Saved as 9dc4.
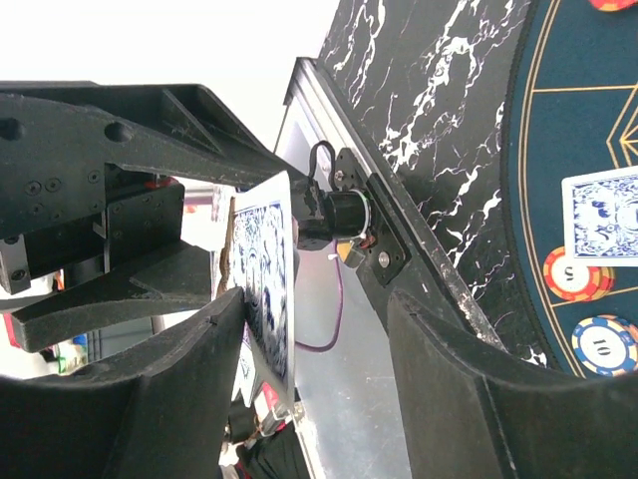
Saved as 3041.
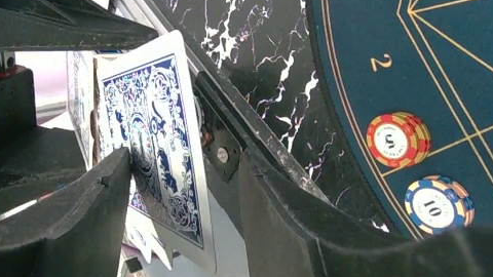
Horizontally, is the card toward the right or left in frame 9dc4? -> Right.
